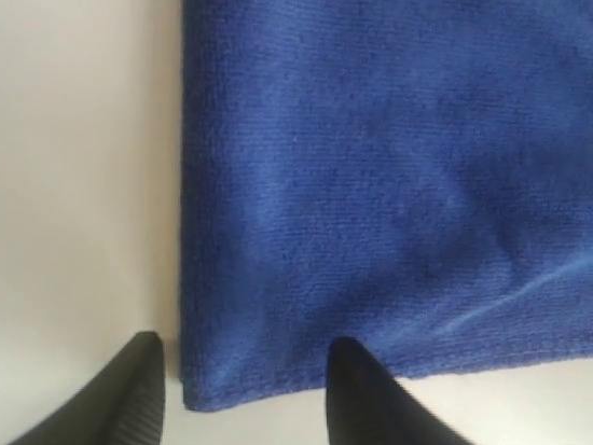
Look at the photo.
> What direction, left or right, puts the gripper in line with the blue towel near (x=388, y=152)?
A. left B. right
B.
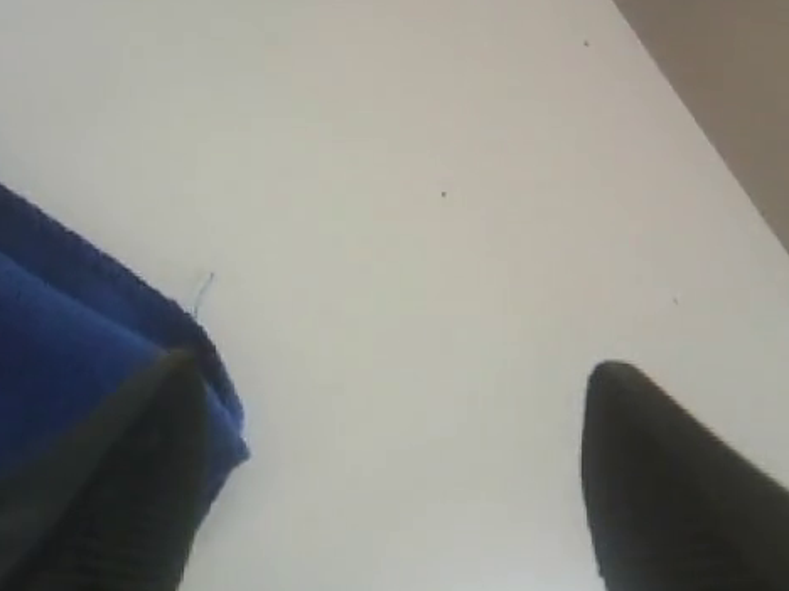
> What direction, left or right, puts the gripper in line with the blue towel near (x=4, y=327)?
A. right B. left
B.
